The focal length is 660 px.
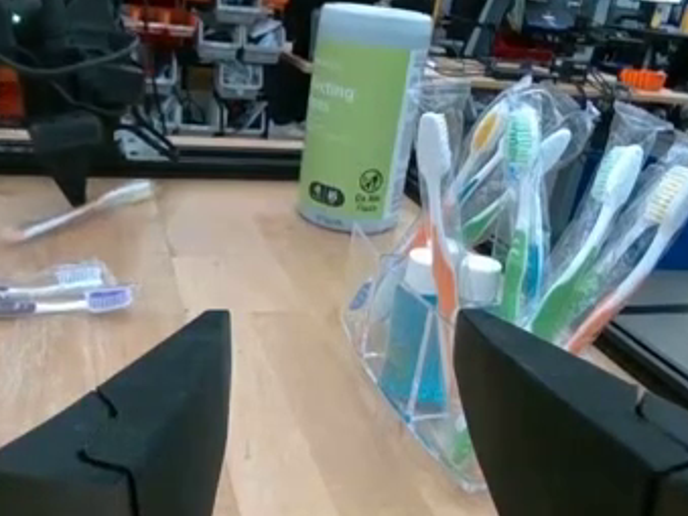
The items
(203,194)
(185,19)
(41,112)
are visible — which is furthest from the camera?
(185,19)

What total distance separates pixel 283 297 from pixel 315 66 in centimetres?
24.1

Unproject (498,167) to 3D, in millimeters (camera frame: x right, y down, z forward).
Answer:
(64, -38, 284)

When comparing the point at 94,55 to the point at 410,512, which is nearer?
the point at 410,512

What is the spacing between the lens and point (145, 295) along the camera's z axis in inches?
18.95

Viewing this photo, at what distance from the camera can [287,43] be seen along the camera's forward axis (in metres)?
2.367

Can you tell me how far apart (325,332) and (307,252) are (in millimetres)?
133

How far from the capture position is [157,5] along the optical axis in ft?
7.215

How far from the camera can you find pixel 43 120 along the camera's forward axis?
507 mm

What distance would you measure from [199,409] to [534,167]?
222 mm

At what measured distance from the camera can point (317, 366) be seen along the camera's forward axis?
43.6 cm

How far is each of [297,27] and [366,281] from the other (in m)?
1.990

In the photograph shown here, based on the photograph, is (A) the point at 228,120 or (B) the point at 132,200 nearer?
(B) the point at 132,200

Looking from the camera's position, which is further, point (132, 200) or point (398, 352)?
point (132, 200)

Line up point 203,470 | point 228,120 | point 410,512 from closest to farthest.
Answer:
point 203,470 < point 410,512 < point 228,120

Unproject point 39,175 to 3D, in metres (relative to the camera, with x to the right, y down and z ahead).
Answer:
(-0.327, -0.088, 0.674)

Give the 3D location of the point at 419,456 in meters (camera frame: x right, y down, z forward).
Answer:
(0.040, 0.109, 0.376)

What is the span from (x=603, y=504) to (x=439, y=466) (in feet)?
1.026

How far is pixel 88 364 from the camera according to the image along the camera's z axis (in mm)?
395

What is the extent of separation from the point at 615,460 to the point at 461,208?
244mm

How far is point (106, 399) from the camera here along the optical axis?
0.071 meters

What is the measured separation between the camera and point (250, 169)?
2.508 ft

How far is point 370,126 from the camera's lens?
24.09 inches
